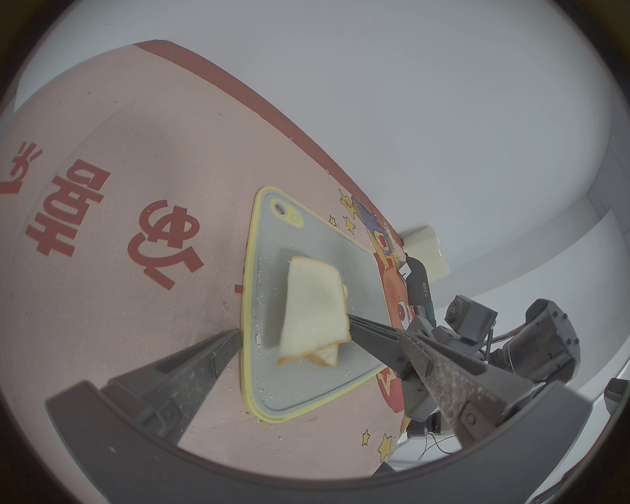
the bread near (315, 307) distance to camera: 12.7 cm.
point (209, 237) depth: 10.4 cm.
distance between point (252, 366) and the bread near (315, 307): 6.0 cm.
farther from lens, point (351, 138) or point (310, 405): Point (351, 138).
Euclidean point (242, 251)–point (174, 288): 5.5 cm.
